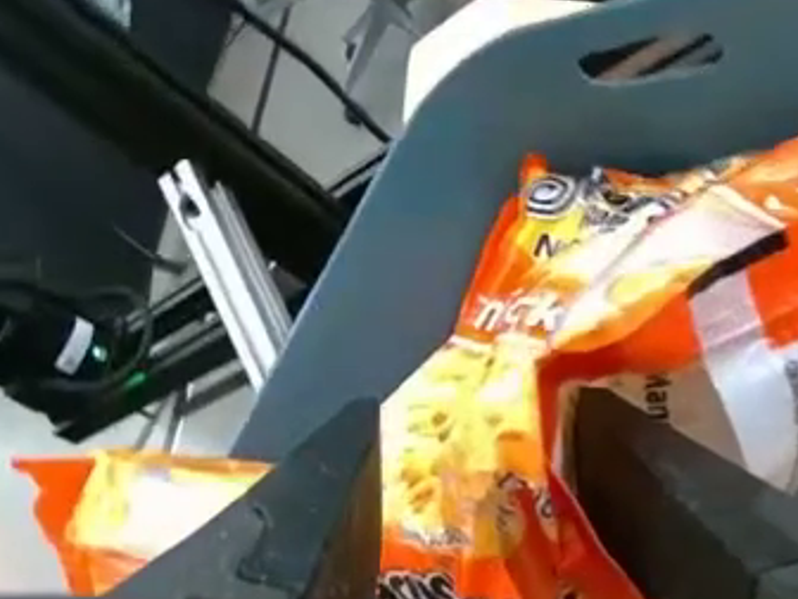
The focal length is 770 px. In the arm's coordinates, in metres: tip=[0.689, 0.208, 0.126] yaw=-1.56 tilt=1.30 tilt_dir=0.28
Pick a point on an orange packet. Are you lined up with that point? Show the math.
Orange packet: at (459, 478)
Where the gripper would land if lowered vertically: (473, 434)
Offset right in the image: about -0.001 m
Offset up in the image: about -0.008 m
Image right, in the arm's axes = (cos(yaw), sin(yaw)) = (cos(-1.56), sin(-1.56)) = (0.011, -1.000)
Image up, in the arm's axes = (-sin(yaw), cos(yaw)) = (1.000, 0.011)
Move = offset right * image right + offset up * image up = -0.001 * (0.011, -1.000) + (-0.008) * (1.000, 0.011) = (-0.008, 0.001) m
Target = tip + move = (0.689, 0.208) + (-0.008, 0.001) = (0.681, 0.209) m
Distance to move = sqrt((-0.008)^2 + 0.001^2) = 0.008 m
Lined up (within 0.02 m)? 0.008 < 0.02, so yes
